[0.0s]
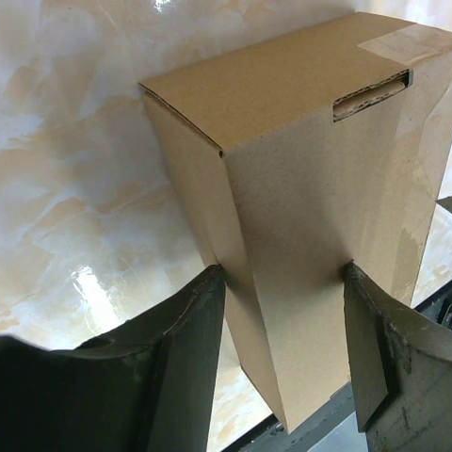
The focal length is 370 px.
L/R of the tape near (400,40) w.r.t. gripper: right
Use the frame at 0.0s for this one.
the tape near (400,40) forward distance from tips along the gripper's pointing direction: 3.5 cm
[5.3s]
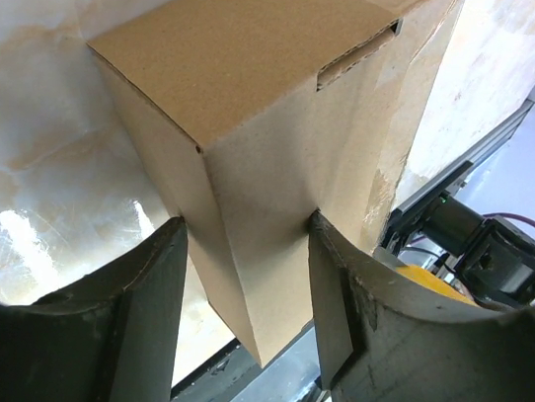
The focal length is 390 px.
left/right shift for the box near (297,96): right by 1.1 cm
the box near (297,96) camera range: 8.1 cm
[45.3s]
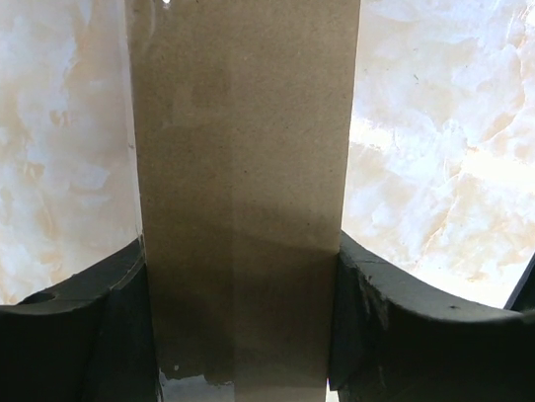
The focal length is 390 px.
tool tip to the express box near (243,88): 7.5 cm
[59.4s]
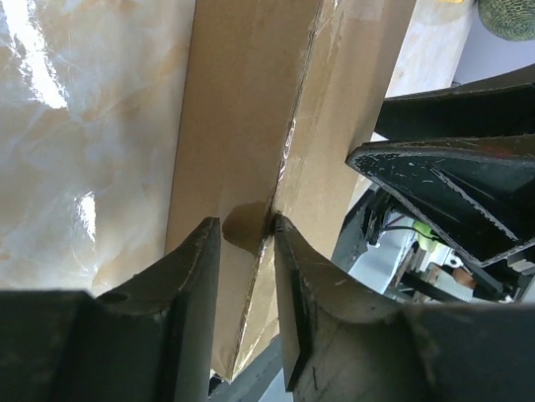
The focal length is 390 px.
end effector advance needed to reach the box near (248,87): 2.7 cm
